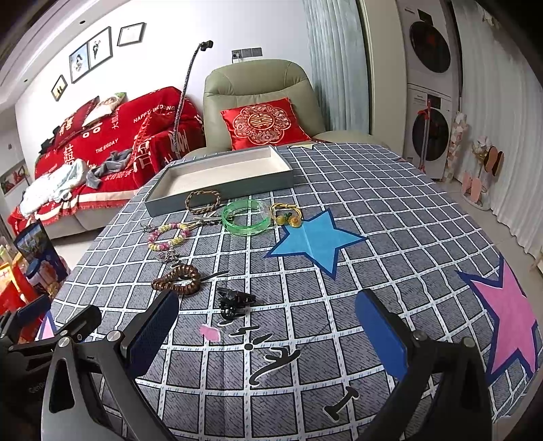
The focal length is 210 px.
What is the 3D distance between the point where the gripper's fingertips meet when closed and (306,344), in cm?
7.6

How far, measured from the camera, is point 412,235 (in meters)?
0.25

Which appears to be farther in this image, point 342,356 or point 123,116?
point 123,116

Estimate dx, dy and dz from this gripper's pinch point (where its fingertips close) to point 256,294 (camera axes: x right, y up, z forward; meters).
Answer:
(-0.011, -0.029, 0.082)

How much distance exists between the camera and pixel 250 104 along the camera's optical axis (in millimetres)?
1125

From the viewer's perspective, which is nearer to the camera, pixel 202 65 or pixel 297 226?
pixel 297 226

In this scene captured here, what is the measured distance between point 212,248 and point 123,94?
2152 mm

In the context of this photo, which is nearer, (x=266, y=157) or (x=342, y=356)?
(x=342, y=356)

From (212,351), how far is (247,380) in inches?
1.66

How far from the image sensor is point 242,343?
16.5 centimetres

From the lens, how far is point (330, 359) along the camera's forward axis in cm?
14.4

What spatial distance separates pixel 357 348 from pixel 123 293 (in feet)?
0.92

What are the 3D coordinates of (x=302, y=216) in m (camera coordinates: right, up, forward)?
(0.055, 0.023, 0.313)

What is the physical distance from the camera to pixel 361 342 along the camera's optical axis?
0.494 feet

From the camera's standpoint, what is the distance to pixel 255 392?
0.13 m

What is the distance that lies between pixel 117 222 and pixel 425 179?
719 millimetres

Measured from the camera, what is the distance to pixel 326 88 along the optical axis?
47.23 inches

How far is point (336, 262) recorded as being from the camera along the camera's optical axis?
0.765 feet

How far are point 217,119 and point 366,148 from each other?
948mm

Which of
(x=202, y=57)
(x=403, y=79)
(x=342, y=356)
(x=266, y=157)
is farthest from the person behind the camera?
(x=202, y=57)

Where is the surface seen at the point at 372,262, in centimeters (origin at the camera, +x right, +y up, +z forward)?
(12.6, -3.7, 22.4)

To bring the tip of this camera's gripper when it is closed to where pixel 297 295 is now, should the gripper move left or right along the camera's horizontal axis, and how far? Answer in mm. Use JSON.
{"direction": "right", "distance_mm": 31}

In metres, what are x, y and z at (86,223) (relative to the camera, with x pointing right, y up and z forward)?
(-1.385, 0.064, 1.169)

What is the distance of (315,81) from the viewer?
4.388 feet

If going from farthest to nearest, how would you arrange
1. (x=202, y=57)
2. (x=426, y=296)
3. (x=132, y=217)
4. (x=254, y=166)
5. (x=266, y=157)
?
1. (x=202, y=57)
2. (x=266, y=157)
3. (x=254, y=166)
4. (x=132, y=217)
5. (x=426, y=296)

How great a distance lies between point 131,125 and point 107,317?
1.78 m

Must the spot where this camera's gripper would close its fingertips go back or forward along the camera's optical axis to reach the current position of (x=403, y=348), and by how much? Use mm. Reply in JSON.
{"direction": "back", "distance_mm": 74}
